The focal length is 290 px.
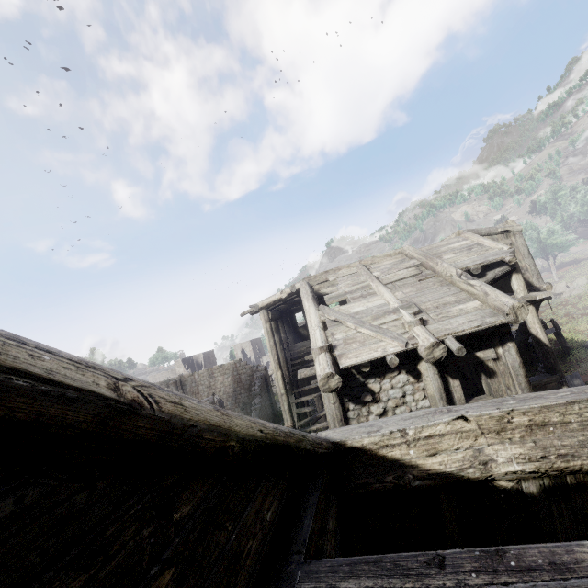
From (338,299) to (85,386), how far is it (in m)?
9.86

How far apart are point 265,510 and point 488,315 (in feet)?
23.7

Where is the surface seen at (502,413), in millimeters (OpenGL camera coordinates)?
(2408, -1388, -3402)

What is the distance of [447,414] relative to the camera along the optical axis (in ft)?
11.8

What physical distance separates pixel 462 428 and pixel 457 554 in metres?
2.00

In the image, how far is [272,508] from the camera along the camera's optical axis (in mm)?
2270

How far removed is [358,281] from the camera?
11266 millimetres

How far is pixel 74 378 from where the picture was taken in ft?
3.41

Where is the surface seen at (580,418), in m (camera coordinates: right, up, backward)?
(3.17, -1.38, -3.25)

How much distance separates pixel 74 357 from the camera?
1.15m

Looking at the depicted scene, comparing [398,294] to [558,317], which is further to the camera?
[558,317]

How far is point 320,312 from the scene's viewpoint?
997 centimetres

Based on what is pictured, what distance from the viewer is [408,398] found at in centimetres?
751

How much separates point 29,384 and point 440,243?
44.6 ft

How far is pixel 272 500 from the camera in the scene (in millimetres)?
2312

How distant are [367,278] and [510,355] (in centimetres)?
503

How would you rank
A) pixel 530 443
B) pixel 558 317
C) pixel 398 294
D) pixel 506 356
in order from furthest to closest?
pixel 558 317, pixel 398 294, pixel 506 356, pixel 530 443

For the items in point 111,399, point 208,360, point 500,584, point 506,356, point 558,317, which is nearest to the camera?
point 111,399

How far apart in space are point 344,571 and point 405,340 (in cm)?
595

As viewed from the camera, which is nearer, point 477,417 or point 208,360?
point 477,417

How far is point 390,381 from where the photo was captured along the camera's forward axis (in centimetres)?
760

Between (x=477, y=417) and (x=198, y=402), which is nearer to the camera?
(x=198, y=402)

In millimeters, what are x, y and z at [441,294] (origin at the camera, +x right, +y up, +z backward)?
(4416, -14, -8805)
